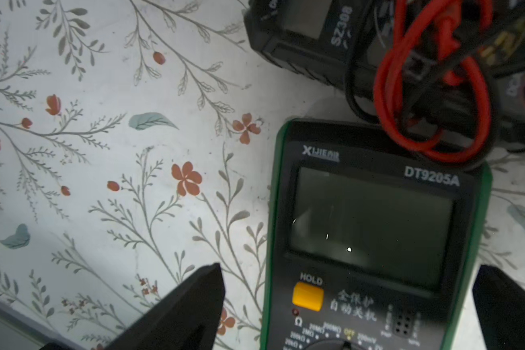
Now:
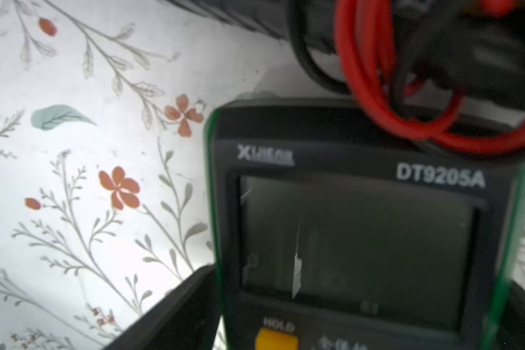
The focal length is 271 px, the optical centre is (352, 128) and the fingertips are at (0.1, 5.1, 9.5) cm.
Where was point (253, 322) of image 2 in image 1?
[293, 275]
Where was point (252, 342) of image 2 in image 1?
[291, 290]
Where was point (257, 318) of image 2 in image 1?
[296, 272]
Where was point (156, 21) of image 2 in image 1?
[238, 62]
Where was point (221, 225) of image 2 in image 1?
[282, 200]
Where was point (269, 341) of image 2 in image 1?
[303, 290]
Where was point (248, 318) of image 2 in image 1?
[290, 272]
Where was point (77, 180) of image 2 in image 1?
[154, 169]
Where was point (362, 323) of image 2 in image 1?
[371, 281]
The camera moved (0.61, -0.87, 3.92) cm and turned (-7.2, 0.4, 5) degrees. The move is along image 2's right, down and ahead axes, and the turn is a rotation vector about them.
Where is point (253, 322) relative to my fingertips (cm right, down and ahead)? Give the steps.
Same point in image 1: (293, 275)
Lens distortion: small
Corrected for the turn = (293, 275) rotated by (7.2, -0.4, -5) degrees = (305, 238)
Parallax in y = 238 - 322 = -84 px
Pixels from centre = 238 - 128 = 110 px
Depth = (focal length * move down - pixels from centre * move ahead) / parallax = (271 * (-0.87) - 110 * 3.92) / (-84) = (-235.77 - 431.2) / (-84) = -666.97 / (-84) = 7.9 cm
Right of the camera ~ -2.9 cm
Down from the camera ~ 5.3 cm
Offset = (right, down, depth) - fingertips = (-2.9, 5.3, 7.9) - (0.1, 5.1, 9.5) = (-3.0, 0.2, -1.6) cm
Between the fingers? maybe
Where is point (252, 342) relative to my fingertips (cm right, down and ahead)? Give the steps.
Same point in image 1: (291, 290)
Lens distortion: small
Corrected for the turn = (291, 290) rotated by (7.2, -0.4, -5) degrees = (305, 251)
Parallax in y = 251 - 342 = -91 px
Pixels from centre = 251 - 128 = 123 px
Depth = (focal length * move down - pixels from centre * move ahead) / parallax = (271 * (-0.87) - 123 * 3.92) / (-91) = (-235.77 - 482.16) / (-91) = -717.93 / (-91) = 7.9 cm
Right of the camera ~ -2.9 cm
Down from the camera ~ 5.8 cm
Offset = (right, down, depth) - fingertips = (-2.9, 5.8, 7.9) - (0.1, 5.1, 9.5) = (-3.0, 0.7, -1.6) cm
Between the fingers? maybe
